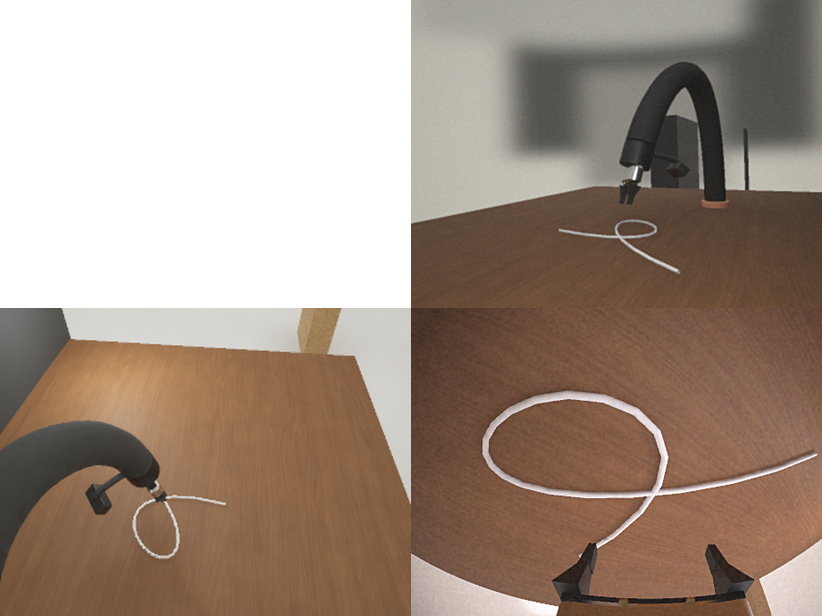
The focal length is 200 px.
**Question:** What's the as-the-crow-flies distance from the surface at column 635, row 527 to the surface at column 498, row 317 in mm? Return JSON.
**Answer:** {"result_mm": 253}

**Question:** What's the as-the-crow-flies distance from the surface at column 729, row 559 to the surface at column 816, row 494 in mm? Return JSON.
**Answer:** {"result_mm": 234}

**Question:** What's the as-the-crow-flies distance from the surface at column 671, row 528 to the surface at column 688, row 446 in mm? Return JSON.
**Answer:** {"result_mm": 129}

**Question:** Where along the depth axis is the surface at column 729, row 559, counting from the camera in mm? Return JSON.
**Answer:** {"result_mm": 337}

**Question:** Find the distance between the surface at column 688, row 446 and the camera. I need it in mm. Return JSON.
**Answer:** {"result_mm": 162}

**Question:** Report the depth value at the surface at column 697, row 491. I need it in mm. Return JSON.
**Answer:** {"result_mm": 197}

